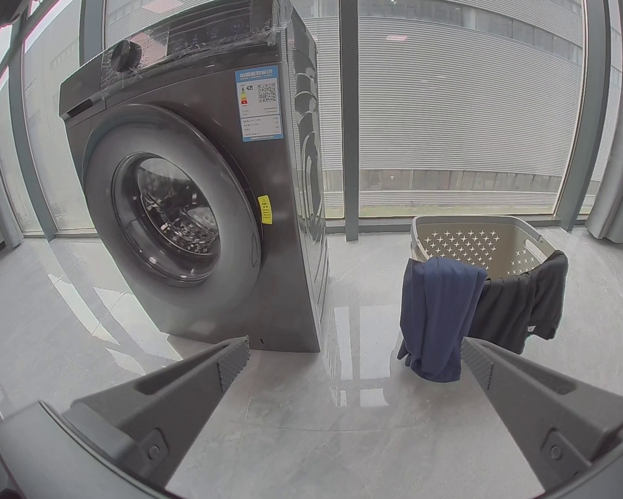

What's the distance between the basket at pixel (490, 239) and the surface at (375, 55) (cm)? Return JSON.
{"answer_cm": 91.7}

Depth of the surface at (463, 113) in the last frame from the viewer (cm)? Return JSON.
{"answer_cm": 85.4}

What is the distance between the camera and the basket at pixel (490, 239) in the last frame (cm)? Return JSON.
{"answer_cm": 58.4}

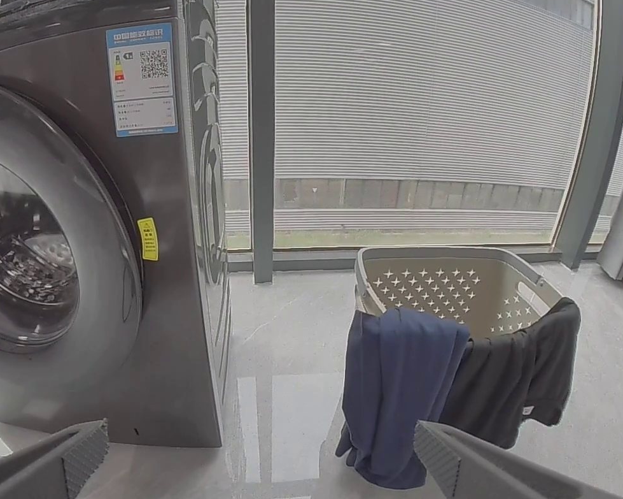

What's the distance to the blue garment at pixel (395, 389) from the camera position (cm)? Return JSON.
{"answer_cm": 43.9}

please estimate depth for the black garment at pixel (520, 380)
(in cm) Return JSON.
{"answer_cm": 48.4}

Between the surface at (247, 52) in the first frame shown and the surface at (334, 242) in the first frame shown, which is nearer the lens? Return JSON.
{"answer": "surface at (247, 52) in the first frame shown"}

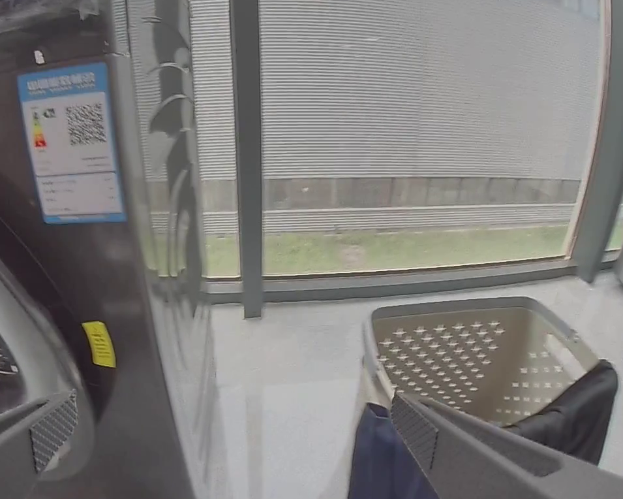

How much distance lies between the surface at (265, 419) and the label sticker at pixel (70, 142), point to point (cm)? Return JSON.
{"answer_cm": 73.0}

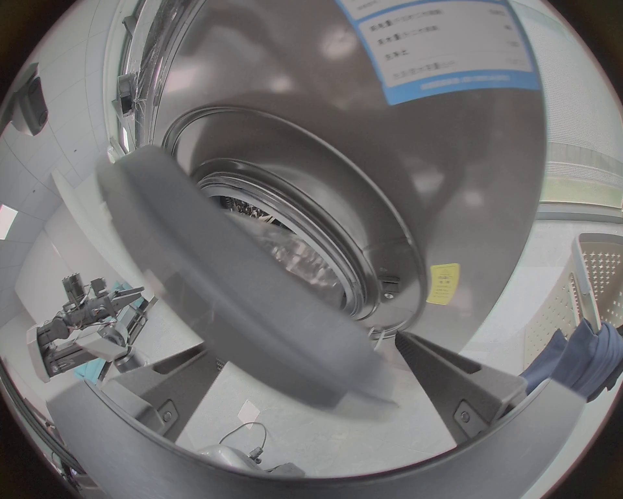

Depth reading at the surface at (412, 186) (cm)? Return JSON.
{"answer_cm": 6.8}

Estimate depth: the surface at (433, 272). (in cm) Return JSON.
{"answer_cm": 9.6}

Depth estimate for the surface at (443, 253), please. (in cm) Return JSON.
{"answer_cm": 8.3}

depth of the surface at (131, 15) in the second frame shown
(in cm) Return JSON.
{"answer_cm": 24.5}

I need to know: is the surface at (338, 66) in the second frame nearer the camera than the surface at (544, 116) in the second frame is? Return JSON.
{"answer": true}

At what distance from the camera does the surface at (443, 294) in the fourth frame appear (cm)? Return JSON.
{"answer_cm": 10.5}

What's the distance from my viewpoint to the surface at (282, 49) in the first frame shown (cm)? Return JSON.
{"answer_cm": 26.0}

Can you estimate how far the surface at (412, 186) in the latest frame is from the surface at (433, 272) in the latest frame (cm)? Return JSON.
{"answer_cm": 6.2}

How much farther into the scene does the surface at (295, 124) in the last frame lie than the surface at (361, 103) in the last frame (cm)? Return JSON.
{"answer_cm": 2.1}

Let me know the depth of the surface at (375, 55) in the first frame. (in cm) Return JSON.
{"answer_cm": 78.6}

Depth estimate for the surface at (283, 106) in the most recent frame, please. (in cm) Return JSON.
{"answer_cm": 6.6}

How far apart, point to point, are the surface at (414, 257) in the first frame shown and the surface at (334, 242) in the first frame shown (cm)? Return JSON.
{"answer_cm": 66.3}

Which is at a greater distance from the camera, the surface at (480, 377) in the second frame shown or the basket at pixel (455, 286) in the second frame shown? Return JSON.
{"answer": "basket at pixel (455, 286) in the second frame shown"}

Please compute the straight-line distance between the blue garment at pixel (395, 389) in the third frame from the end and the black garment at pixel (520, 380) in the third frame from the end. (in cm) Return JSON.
{"answer_cm": 23.3}

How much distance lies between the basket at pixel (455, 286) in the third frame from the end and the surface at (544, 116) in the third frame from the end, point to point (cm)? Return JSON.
{"answer_cm": 106.3}

